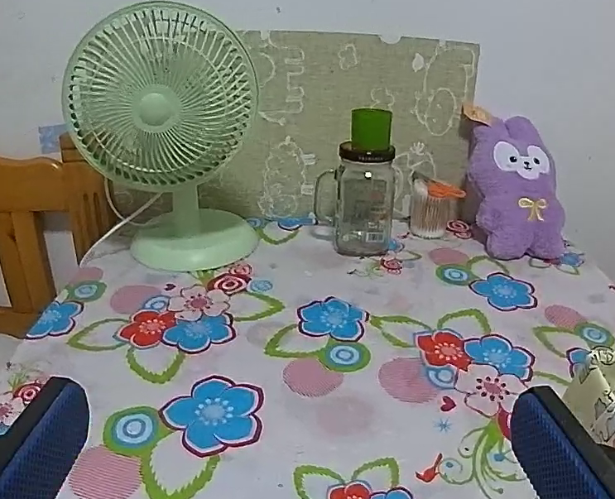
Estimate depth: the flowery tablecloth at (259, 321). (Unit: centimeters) ~52.2 centimetres
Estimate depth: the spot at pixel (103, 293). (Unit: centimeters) ~56.0 centimetres
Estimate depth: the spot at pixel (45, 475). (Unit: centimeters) ~8.3 centimetres
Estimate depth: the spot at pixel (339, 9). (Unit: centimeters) ~66.9 centimetres
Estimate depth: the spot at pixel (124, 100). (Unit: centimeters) ~48.7 centimetres
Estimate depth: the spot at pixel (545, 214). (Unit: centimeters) ~65.2 centimetres
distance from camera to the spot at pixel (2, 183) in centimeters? ~71.3 centimetres
